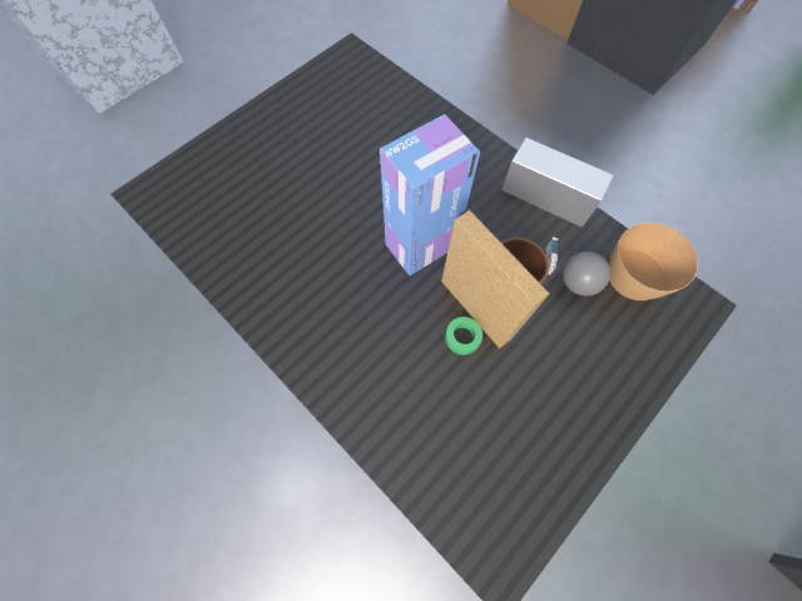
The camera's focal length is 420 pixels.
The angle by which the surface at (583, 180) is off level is 0°.
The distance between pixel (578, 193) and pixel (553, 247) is 92 mm.
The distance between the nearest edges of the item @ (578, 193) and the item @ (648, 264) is 57 mm.
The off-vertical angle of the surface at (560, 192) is 0°.
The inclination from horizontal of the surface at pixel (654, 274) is 0°.
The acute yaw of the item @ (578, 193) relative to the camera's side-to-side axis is 30°.
